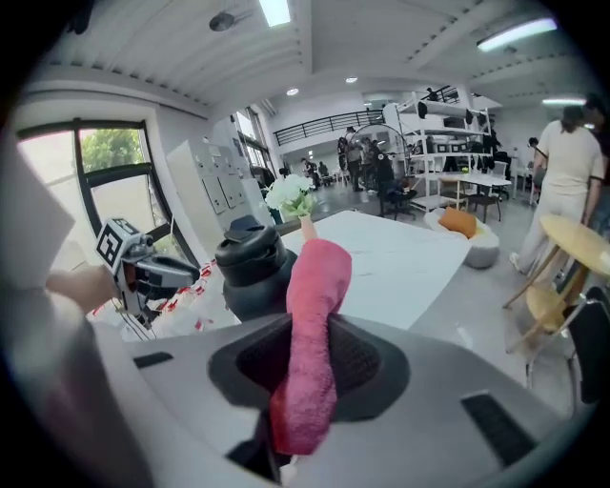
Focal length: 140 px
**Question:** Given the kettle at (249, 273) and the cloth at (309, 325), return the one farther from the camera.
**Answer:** the kettle

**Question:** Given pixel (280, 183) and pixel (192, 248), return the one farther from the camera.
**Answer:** pixel (192, 248)

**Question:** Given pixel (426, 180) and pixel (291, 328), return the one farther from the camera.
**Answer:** pixel (426, 180)

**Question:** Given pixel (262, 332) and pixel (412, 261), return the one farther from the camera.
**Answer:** pixel (412, 261)

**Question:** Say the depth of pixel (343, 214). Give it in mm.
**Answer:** around 844 mm

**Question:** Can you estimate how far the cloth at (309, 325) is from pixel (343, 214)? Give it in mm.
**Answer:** around 812 mm

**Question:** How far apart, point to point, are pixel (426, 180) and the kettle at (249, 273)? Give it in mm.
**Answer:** around 2684 mm

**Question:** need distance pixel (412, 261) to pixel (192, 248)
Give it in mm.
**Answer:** around 2297 mm

